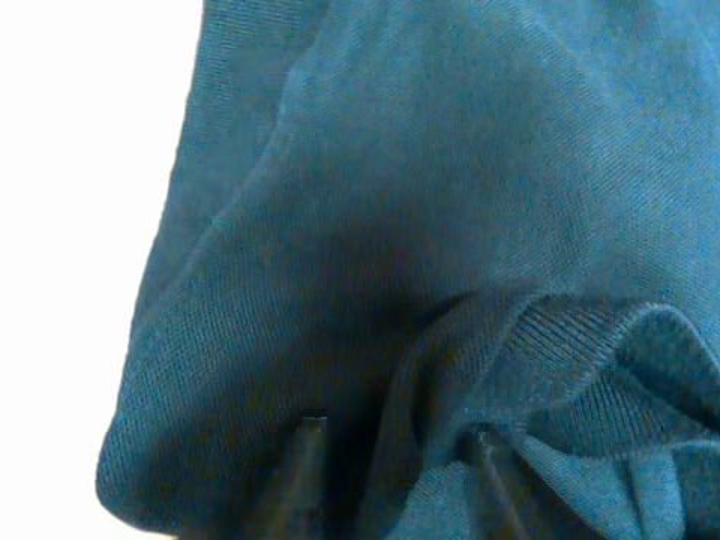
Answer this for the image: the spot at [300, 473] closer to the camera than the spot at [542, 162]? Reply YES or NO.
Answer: YES.
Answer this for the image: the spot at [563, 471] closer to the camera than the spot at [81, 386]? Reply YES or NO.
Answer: YES.
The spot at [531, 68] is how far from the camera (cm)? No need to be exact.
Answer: Its depth is about 11 cm.
